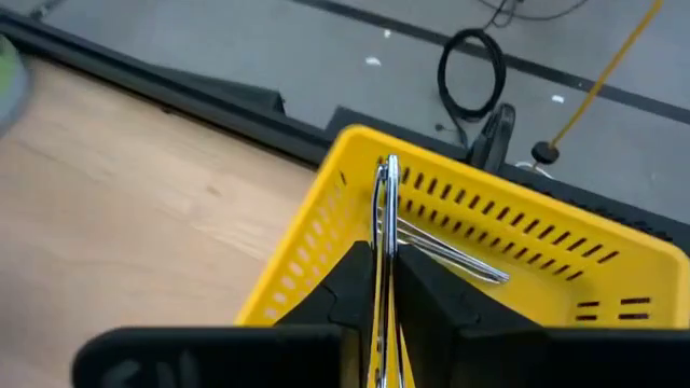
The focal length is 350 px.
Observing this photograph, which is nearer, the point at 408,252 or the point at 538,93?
the point at 408,252

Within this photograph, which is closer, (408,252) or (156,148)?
(408,252)

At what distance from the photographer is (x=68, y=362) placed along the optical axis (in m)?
0.17

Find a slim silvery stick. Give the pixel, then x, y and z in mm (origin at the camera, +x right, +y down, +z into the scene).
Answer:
(453, 259), at (56, 33, 184)

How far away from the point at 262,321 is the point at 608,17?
1.63 meters

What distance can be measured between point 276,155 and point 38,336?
0.15 metres

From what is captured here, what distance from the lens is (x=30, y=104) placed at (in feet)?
0.78

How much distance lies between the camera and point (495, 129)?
17.6 cm

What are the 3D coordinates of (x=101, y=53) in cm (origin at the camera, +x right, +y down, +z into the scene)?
(-16.8, -9.8, 23.7)

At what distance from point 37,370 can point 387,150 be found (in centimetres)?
19.6

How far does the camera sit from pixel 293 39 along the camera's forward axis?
120.6 cm

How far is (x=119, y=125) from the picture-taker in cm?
22.7

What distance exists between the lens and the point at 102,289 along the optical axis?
0.18m

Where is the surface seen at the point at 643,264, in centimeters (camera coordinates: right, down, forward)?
(11.8, 2.7, 13.8)

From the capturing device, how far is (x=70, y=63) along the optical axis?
0.787ft

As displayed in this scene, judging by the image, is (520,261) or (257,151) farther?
(257,151)

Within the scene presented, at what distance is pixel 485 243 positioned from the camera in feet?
0.58

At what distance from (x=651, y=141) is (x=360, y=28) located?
0.96m
